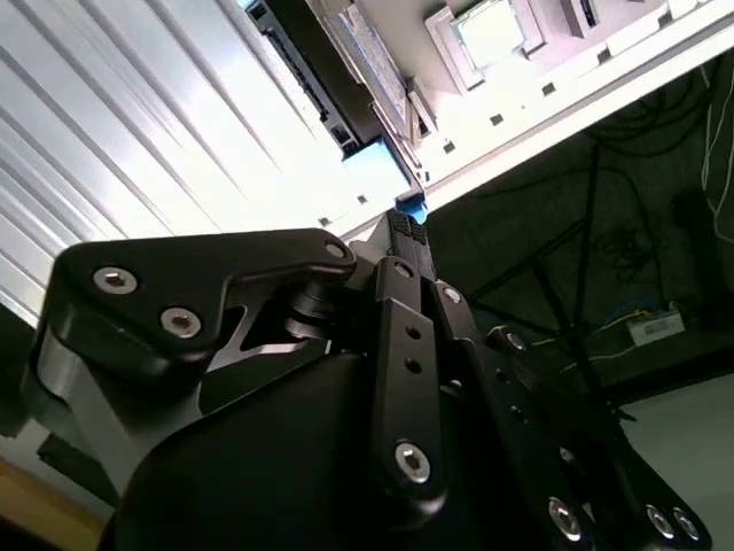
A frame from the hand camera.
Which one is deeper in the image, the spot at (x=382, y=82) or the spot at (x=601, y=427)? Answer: spot at (x=382, y=82)
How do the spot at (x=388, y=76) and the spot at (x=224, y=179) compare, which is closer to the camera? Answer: spot at (x=388, y=76)
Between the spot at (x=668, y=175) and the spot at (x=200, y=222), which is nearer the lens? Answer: spot at (x=200, y=222)
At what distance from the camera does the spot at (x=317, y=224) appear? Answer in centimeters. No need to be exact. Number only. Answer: 39
